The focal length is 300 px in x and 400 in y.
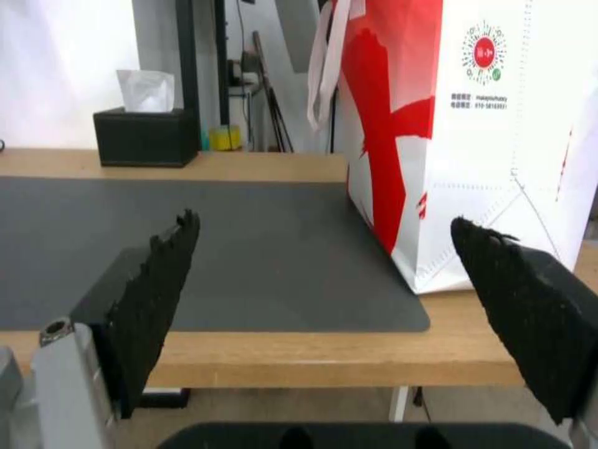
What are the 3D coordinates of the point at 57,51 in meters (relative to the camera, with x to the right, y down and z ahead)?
(-0.648, -0.346, 0.796)

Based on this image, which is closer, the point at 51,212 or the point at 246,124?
the point at 51,212

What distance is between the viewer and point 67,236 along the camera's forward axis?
43.7cm

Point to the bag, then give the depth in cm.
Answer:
(473, 136), 30.5 cm

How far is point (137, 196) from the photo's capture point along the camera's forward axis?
56.5 centimetres

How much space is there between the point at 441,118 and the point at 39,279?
0.47 m

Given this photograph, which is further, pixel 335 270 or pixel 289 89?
pixel 289 89

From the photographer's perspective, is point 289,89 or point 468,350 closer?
point 468,350

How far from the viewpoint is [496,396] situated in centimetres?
122.4

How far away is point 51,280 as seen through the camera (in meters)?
0.35

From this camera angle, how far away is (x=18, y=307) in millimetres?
315

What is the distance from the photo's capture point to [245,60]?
2.51 m

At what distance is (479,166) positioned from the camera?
12.20 inches

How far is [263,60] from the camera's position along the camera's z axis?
2652 mm

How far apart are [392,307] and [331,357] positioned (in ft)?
0.30

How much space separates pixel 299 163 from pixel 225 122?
0.82m

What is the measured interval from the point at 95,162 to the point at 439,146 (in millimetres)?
786

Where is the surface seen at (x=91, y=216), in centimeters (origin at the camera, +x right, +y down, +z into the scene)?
(-34.4, -1.0, 49.2)
